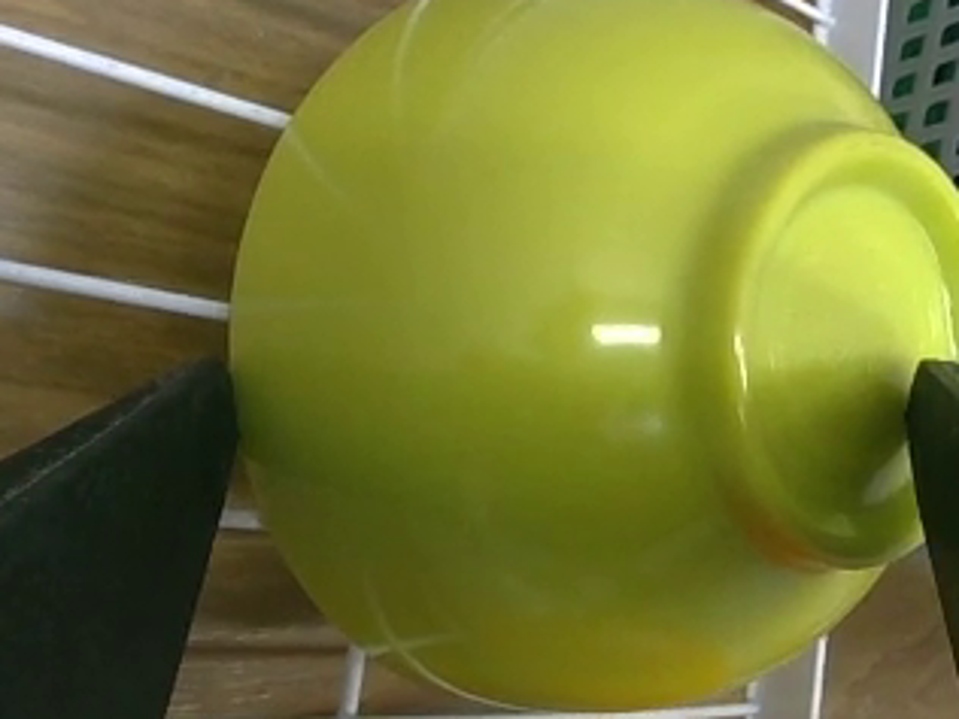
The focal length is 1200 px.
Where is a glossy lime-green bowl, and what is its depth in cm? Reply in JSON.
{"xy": [605, 274], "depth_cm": 12.7}
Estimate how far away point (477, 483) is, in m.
0.127
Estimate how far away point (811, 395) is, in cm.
13.3
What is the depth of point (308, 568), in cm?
14.4
